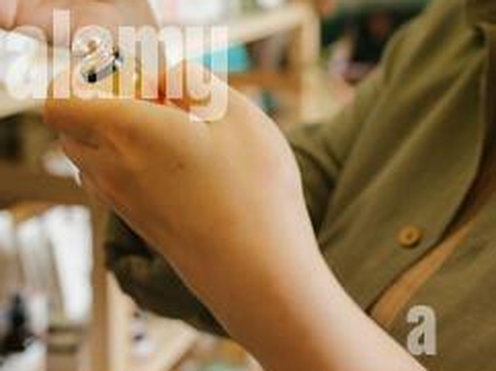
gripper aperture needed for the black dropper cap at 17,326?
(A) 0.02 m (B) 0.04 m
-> (A)
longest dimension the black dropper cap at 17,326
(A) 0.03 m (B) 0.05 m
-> (B)
